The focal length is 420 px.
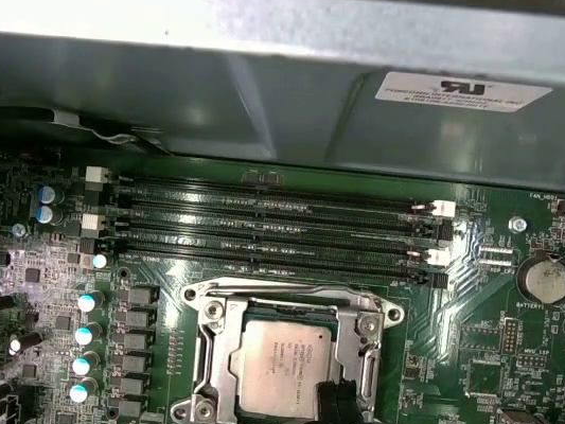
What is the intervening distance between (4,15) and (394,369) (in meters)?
0.189

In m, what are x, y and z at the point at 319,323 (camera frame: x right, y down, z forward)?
(0.017, 0.050, 0.185)

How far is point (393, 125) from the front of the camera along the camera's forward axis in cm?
11.1

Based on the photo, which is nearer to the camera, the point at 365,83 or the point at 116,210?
the point at 365,83

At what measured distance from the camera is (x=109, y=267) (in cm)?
19.6

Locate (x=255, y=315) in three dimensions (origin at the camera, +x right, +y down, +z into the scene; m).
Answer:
(-0.012, 0.046, 0.186)

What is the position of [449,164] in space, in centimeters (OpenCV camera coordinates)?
(6.3, -1.8, 15.6)

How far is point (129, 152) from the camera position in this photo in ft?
0.649

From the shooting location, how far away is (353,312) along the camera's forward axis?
7.22 inches

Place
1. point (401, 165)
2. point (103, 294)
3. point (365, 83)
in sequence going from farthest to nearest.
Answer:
1. point (103, 294)
2. point (401, 165)
3. point (365, 83)

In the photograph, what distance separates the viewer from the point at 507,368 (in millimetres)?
186

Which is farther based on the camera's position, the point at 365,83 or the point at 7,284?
the point at 7,284

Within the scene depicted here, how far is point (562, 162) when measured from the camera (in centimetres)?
13.5

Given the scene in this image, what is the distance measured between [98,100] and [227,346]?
0.370ft

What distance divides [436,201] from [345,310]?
6.1 centimetres

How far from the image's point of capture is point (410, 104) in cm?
9.3

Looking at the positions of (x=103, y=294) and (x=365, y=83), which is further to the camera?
(x=103, y=294)

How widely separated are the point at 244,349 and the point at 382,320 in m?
0.063

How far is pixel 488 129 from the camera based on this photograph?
0.106 meters

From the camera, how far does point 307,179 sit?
0.192m

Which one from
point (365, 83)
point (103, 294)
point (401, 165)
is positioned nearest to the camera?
point (365, 83)

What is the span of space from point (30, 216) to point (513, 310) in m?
0.229

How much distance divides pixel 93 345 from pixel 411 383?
0.489 ft
